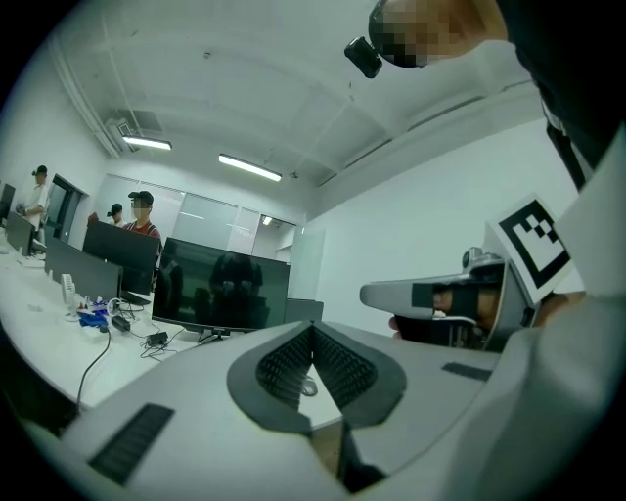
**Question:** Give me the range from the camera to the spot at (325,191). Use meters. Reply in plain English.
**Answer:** The camera sees the spot at (325,191) at a depth of 3.30 m.

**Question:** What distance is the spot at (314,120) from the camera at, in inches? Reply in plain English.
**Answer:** The distance between the lens and the spot at (314,120) is 76 in.

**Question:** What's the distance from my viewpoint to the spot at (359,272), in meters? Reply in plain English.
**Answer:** The estimated depth of the spot at (359,272) from the camera is 1.80 m.

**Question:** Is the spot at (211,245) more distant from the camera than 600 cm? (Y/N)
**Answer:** N

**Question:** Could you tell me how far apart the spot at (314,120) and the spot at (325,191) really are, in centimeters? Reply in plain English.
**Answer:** The 3D distance between the spot at (314,120) and the spot at (325,191) comes to 156 cm.

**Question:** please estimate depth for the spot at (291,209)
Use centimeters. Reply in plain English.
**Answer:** Along the camera's viewing axis, the spot at (291,209) is 332 cm out.

